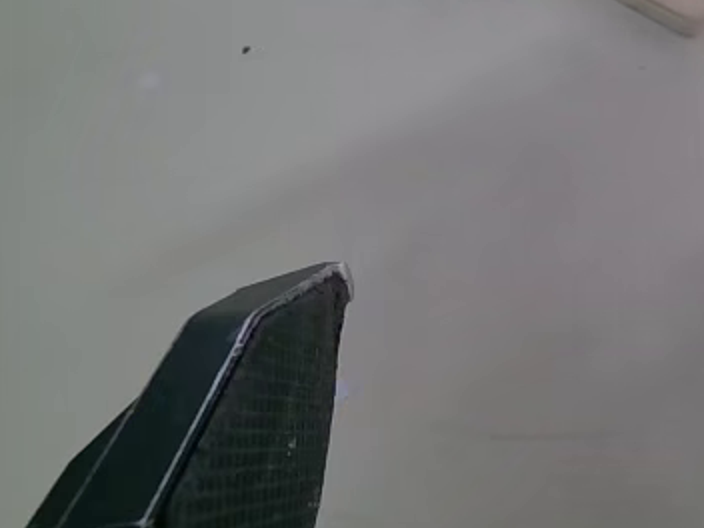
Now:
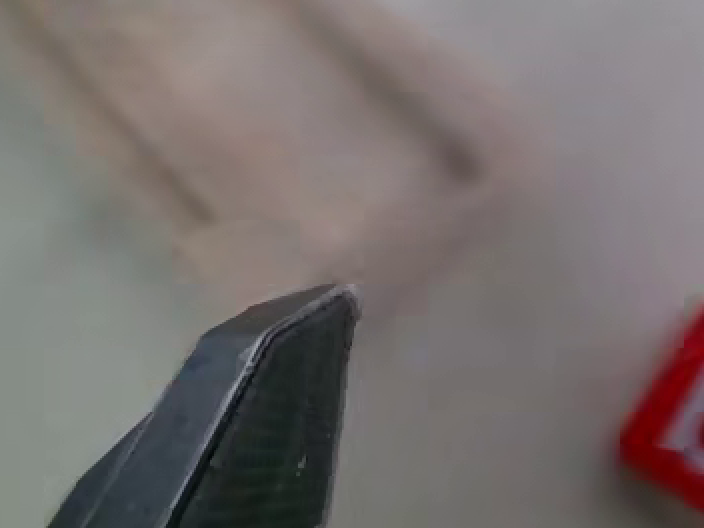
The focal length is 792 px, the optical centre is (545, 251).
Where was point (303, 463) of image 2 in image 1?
on the gripper
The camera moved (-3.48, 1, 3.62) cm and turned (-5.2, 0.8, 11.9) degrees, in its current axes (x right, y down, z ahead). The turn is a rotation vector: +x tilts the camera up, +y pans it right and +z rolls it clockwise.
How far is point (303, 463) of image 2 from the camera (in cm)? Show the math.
Match in image 1: it moves with the camera, so can't triangulate
Depth ≈ 8.0 cm
